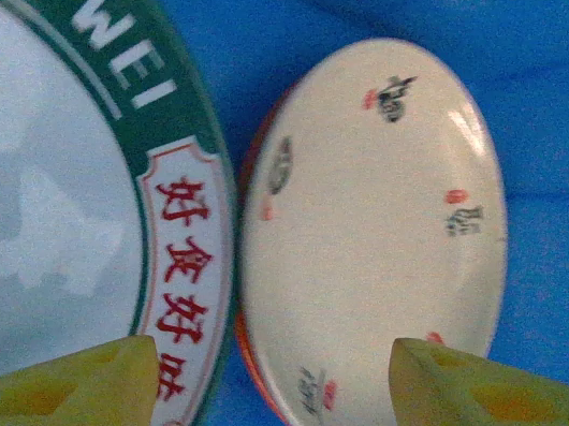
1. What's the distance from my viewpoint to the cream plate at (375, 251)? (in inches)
Around 6.5 inches
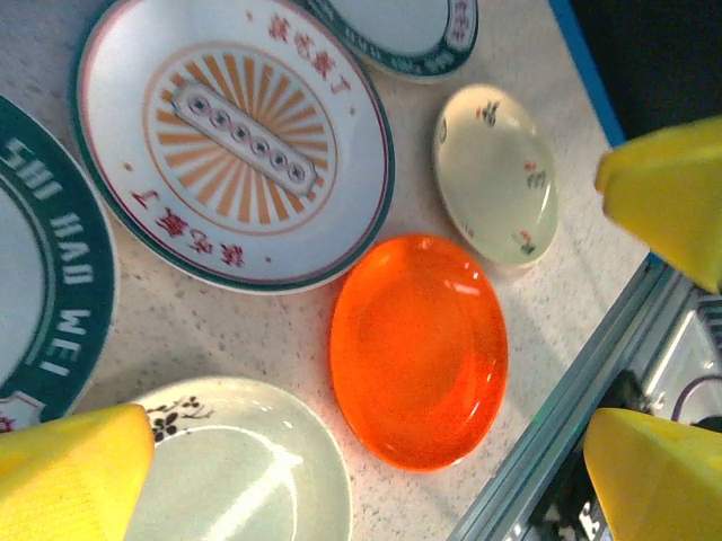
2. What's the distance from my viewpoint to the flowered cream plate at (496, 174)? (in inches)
Around 14.7 inches
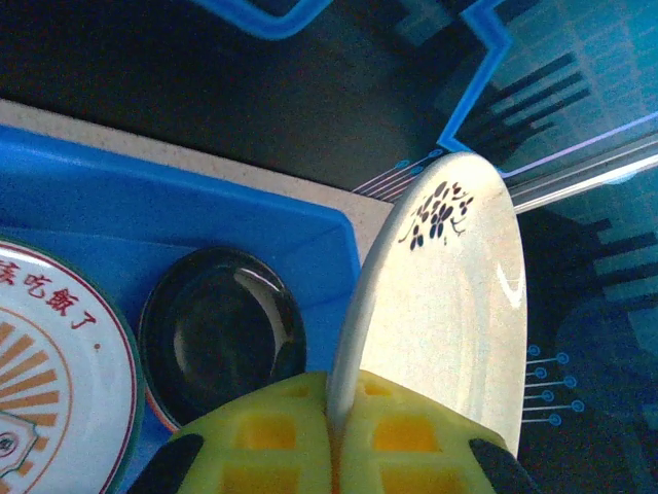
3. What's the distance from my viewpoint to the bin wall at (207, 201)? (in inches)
Around 10.4 inches
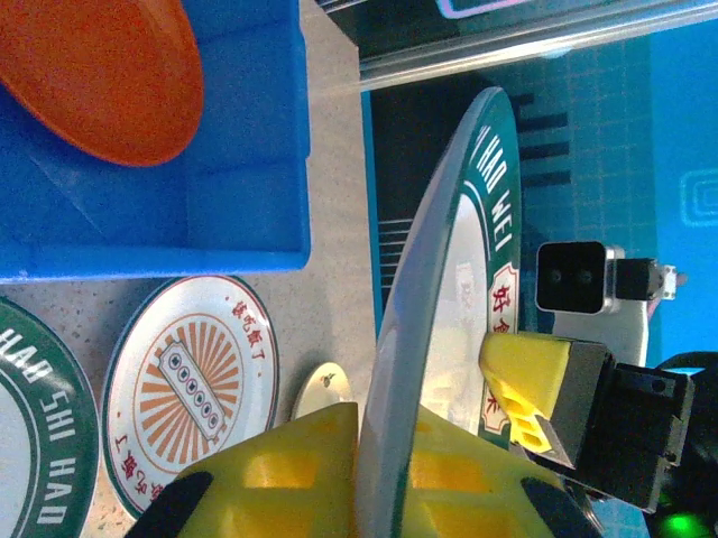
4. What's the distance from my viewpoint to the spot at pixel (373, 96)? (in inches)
Around 29.7 inches
